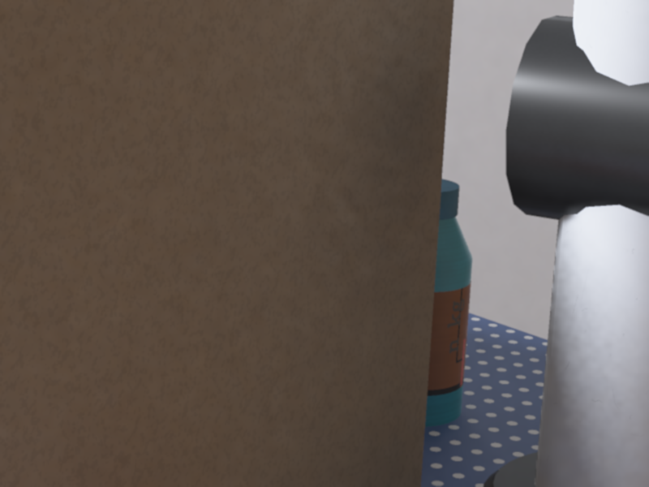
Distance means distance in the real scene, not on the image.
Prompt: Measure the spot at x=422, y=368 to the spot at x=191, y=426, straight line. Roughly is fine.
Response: 156 millimetres.

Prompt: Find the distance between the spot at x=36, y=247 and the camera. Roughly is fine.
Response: 393 millimetres.

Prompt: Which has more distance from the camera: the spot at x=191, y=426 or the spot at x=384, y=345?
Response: The spot at x=384, y=345.

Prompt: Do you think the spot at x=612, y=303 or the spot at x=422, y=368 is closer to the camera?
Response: The spot at x=612, y=303.

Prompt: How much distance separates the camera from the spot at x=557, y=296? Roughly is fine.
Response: 523 millimetres.

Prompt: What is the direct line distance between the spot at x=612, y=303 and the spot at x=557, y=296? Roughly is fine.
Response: 24 millimetres.

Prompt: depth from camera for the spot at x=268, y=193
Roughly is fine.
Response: 484 millimetres.

